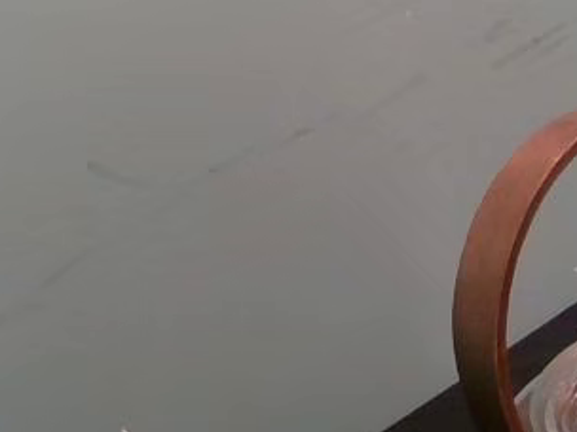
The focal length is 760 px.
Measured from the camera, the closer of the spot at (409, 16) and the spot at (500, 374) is the spot at (500, 374).
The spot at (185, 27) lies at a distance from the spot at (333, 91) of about 0.08 m.
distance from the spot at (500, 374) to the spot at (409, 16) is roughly 0.25 m
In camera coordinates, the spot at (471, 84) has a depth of 0.41 m.
